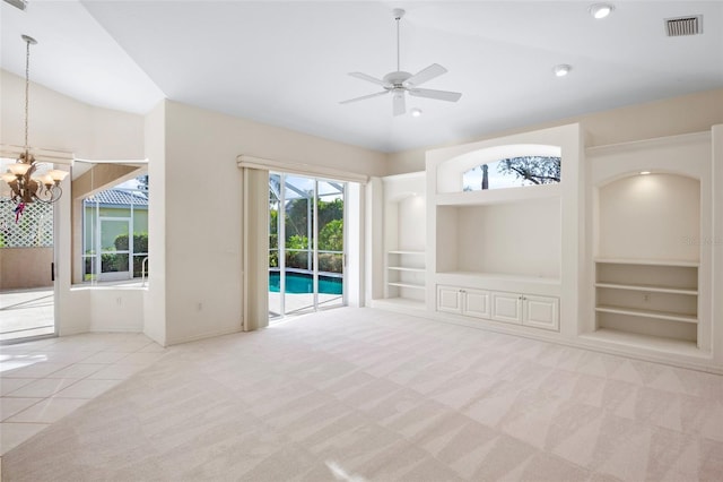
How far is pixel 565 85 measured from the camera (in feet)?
14.5

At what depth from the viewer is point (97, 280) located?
17.1ft

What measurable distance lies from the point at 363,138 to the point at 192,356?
454cm

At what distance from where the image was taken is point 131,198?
5.13m

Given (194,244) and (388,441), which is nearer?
(388,441)

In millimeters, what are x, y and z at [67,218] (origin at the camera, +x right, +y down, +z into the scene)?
(-4157, -311, 4926)

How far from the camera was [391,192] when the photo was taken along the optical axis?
274 inches

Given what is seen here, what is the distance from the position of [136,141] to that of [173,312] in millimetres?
2603

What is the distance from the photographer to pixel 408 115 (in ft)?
19.1

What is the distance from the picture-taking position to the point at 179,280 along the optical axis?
4551 millimetres

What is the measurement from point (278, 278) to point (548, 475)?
485 centimetres

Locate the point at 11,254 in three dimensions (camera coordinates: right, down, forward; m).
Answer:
(-5.53, 0.21, 5.52)

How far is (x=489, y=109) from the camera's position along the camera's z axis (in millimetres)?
5207

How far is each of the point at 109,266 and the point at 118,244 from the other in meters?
0.35

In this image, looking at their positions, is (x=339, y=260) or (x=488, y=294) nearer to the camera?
(x=488, y=294)

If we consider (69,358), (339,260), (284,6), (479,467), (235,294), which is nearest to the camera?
(479,467)

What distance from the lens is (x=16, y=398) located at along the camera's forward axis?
3037 millimetres

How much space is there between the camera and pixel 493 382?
336 centimetres

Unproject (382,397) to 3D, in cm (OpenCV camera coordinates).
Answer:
(18, 137, 305)

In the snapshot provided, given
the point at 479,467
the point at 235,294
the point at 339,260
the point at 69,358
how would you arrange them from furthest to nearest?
the point at 339,260
the point at 235,294
the point at 69,358
the point at 479,467

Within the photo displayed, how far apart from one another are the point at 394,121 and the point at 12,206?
5.83m

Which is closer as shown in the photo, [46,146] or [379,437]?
[379,437]

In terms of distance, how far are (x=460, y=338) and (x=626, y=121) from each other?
3.61 metres
